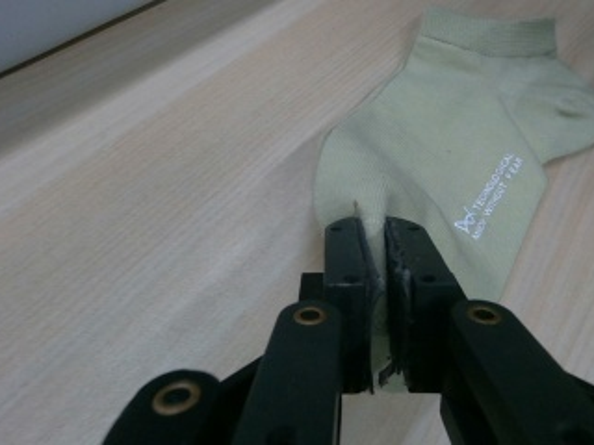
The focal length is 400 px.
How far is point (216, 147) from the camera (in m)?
0.154
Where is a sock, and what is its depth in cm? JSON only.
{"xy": [437, 152], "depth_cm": 16.2}
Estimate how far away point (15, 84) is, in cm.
15.3
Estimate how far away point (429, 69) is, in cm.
18.5
